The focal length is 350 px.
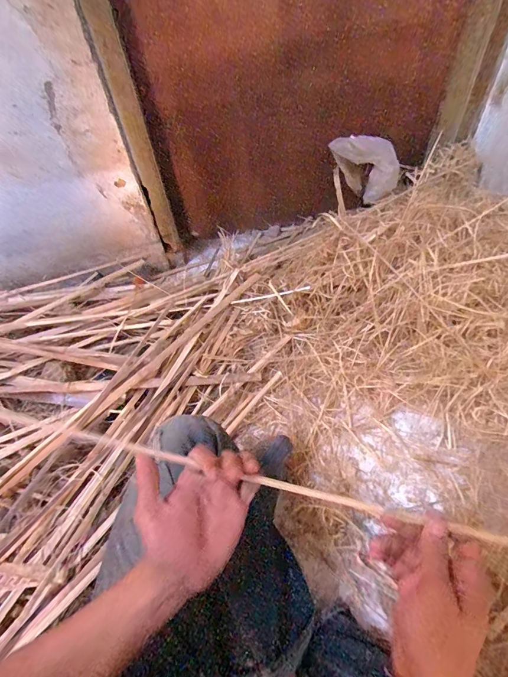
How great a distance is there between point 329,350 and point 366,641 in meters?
0.53

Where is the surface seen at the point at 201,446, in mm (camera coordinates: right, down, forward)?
(-57, 118, 381)

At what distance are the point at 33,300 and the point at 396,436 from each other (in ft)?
3.21

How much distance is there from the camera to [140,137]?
839 millimetres

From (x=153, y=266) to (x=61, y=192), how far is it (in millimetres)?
424

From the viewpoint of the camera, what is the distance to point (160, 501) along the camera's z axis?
34.5cm

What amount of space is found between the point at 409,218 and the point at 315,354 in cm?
38.0

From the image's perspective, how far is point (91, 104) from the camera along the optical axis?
0.75m

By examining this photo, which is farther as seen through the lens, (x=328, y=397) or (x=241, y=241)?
(x=241, y=241)

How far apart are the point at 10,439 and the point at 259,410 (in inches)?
20.42

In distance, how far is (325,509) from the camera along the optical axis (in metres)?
0.63

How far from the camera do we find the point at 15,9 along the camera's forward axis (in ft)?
2.03

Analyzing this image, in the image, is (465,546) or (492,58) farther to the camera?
(492,58)

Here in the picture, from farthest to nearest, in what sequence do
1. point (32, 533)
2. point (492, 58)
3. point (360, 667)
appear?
point (492, 58) → point (32, 533) → point (360, 667)

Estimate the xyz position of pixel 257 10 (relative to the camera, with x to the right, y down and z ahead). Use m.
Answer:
(0.008, -0.831, 0.889)

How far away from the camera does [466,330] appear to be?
0.71m

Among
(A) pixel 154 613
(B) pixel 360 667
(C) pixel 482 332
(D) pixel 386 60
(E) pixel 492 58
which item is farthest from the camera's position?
(D) pixel 386 60

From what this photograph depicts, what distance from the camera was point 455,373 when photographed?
2.360 feet

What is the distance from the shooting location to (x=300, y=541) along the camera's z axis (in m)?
0.61

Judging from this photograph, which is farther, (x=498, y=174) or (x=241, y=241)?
(x=241, y=241)

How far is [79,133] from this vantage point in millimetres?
806

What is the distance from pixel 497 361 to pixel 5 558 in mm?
956

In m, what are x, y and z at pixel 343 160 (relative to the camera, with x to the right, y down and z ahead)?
(0.257, -0.512, 1.008)
